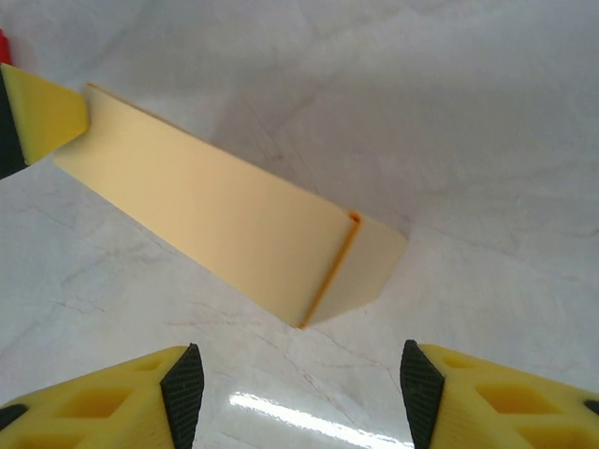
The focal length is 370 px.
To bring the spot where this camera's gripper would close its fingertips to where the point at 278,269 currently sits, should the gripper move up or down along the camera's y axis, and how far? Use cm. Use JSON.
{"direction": "up", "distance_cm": 2.0}

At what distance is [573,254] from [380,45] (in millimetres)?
153

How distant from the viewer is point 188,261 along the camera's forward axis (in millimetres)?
266

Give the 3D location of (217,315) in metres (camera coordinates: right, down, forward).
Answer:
(-0.053, 0.062, 0.251)

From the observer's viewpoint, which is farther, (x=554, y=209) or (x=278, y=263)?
(x=554, y=209)

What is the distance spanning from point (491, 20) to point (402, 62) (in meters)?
0.048

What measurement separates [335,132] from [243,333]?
0.142 meters

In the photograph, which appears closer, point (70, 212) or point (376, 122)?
point (376, 122)

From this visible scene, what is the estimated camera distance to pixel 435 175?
20.0cm

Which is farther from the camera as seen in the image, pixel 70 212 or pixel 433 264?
pixel 70 212

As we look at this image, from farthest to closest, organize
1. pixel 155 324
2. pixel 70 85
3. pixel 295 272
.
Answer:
pixel 70 85
pixel 155 324
pixel 295 272

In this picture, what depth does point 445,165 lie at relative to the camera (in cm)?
19.8

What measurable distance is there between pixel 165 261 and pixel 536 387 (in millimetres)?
252

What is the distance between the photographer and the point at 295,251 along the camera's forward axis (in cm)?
12.3

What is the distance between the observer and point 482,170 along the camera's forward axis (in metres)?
0.190

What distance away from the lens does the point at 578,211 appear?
172mm

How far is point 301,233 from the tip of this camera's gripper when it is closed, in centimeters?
4.4

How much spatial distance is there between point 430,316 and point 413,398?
0.119 metres

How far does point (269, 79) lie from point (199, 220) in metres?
0.148

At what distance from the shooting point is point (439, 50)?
0.669ft

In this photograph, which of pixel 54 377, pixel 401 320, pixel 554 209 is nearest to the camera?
pixel 554 209

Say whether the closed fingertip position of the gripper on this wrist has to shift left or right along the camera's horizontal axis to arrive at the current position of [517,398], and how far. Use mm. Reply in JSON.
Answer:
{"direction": "right", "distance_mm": 41}

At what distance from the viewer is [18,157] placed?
0.445 feet

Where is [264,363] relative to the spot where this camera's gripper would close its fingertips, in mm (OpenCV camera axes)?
(-21, 53, 141)

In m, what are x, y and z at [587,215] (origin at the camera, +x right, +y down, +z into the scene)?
(0.137, -0.005, 0.170)

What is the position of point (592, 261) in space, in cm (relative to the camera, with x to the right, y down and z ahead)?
(13.7, 1.7, 16.8)

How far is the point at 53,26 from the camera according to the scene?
35.9 centimetres
